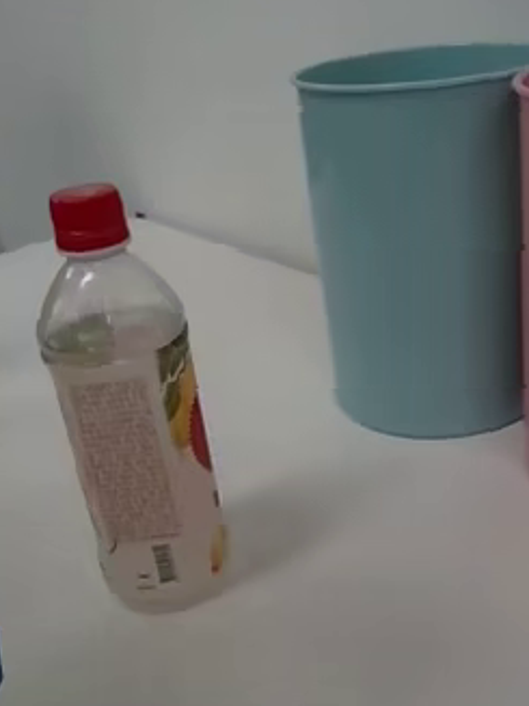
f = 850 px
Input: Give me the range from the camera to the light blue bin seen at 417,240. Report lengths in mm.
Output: 483 mm
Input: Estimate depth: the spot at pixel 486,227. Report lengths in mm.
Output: 479 mm
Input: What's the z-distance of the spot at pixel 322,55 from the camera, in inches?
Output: 29.4 in
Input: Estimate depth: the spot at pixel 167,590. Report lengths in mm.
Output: 420 mm
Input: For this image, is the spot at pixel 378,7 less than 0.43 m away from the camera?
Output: no
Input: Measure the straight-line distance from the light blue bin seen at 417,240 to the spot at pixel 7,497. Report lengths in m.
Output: 0.302 m
